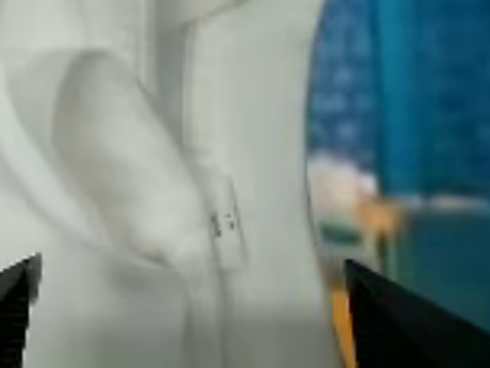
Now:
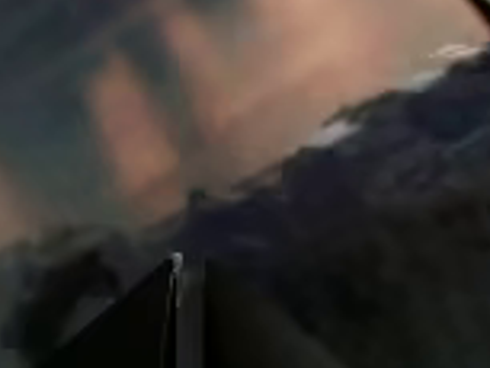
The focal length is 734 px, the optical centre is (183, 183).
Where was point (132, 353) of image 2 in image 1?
on the gripper
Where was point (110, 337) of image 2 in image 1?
on the gripper
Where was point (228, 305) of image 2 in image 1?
on the gripper
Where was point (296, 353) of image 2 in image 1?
on the gripper
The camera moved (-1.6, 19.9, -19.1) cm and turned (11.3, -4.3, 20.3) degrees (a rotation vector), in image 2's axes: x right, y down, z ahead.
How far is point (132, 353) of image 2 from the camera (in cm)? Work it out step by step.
Same point in image 1: it moves with the camera, so can't triangulate
Depth by eye ~ 13.8 cm
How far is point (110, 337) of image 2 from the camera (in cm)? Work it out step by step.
Same point in image 1: it moves with the camera, so can't triangulate
Depth by eye ~ 14.5 cm
